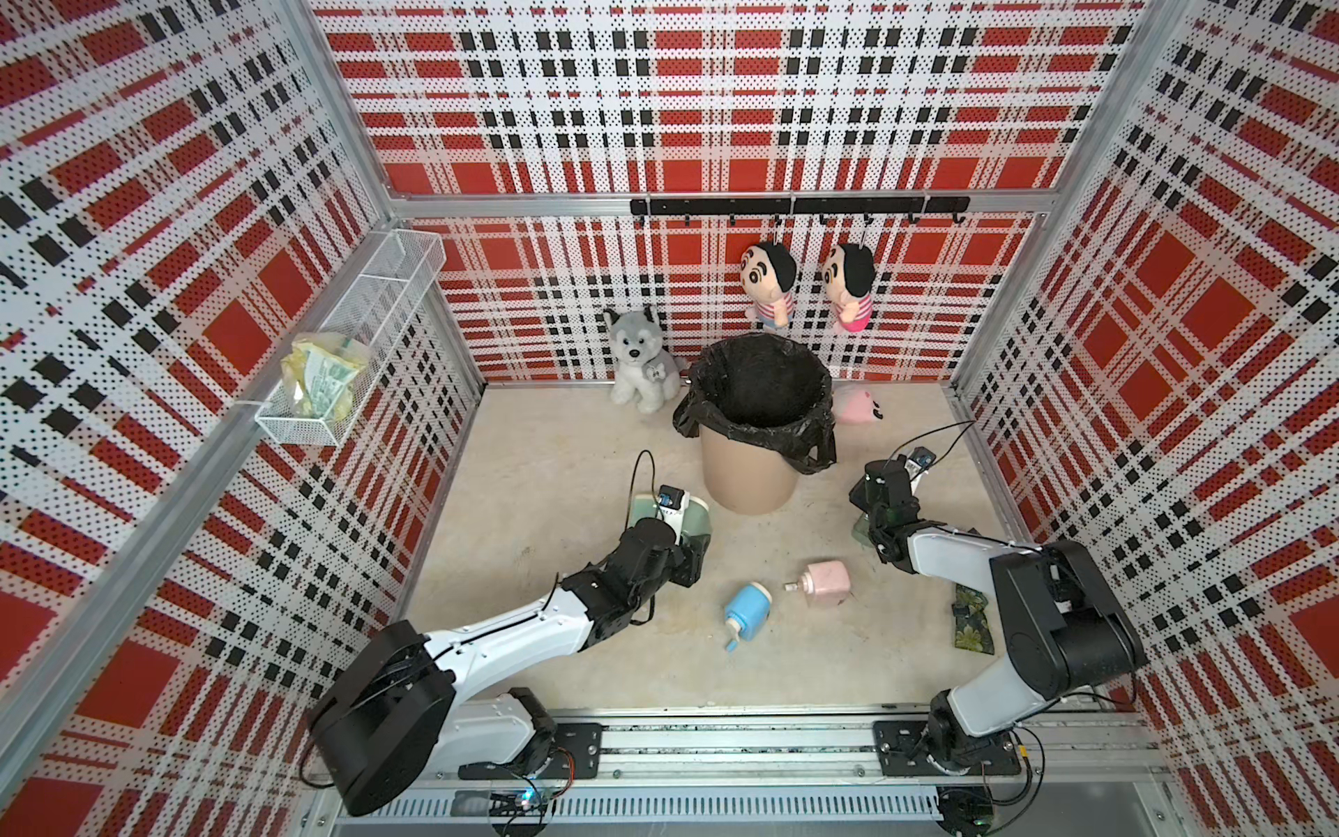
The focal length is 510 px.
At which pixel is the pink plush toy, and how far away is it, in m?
(858, 407), 1.096 m
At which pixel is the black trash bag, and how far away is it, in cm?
(763, 387), 98.8 cm
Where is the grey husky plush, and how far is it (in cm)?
(647, 374), 111.0 cm
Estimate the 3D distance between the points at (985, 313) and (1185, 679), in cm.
73.5
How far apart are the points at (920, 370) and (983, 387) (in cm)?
14.5
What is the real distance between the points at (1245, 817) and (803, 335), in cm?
100.4
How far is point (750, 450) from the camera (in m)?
0.811
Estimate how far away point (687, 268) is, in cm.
105.2
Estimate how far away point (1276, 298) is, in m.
0.591
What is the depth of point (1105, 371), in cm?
83.6
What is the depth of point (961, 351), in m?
1.208
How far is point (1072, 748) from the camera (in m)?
0.763
